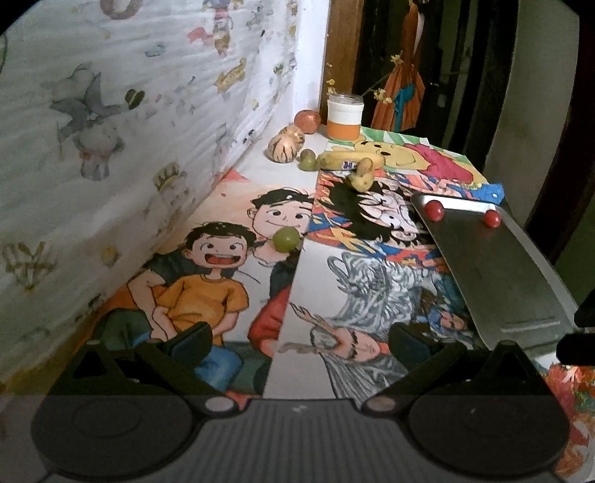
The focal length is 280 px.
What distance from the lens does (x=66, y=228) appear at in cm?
11.6

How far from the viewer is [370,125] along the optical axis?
3.058 feet

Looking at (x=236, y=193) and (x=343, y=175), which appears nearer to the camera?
(x=236, y=193)

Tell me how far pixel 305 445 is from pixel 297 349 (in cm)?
15.4

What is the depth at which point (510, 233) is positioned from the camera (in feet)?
1.180

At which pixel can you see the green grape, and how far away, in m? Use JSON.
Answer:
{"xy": [286, 240], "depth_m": 0.279}

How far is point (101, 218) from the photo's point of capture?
142mm

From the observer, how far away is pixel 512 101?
3.512 ft

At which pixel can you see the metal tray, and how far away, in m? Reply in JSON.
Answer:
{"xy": [494, 268], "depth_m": 0.295}

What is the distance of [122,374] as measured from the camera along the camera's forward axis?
2.50 inches

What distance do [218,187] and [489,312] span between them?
365 mm

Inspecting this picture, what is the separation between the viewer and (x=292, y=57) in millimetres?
430

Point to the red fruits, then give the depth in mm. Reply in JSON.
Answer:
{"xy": [434, 210], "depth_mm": 358}

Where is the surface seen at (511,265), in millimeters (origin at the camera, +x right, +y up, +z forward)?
(290, -10, 302)

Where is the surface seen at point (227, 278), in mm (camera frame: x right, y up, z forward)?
(-68, -19, 248)

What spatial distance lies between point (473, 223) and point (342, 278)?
0.270 meters

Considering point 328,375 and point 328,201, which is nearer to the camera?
point 328,375

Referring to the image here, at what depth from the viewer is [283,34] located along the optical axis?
1.131 feet

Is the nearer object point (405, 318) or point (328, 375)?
point (328, 375)

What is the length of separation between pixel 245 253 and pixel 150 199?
117 millimetres
